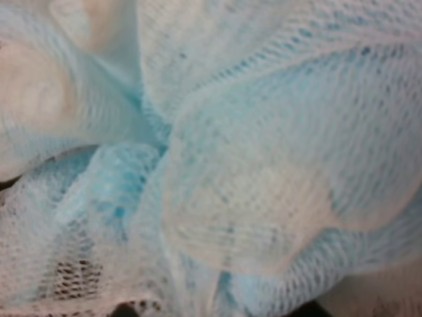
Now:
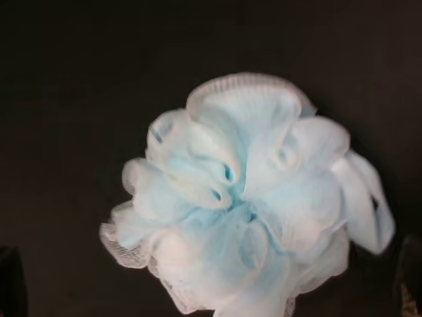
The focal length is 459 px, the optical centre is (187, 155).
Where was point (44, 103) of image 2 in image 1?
out of view
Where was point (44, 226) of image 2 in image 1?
out of view
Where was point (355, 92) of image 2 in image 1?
out of view
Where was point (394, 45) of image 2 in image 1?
out of view
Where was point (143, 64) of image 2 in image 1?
out of view
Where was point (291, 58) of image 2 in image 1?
out of view
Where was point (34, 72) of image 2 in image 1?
out of view
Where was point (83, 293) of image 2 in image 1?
out of view
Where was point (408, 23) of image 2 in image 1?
out of view
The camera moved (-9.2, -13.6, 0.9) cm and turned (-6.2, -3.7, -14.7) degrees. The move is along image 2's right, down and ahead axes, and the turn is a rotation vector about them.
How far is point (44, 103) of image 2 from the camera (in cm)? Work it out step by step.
In image 1: out of view, so can't triangulate
Estimated depth ≈ 34.8 cm
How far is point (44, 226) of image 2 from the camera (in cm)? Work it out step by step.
In image 1: out of view, so can't triangulate
Estimated depth ≈ 34.4 cm
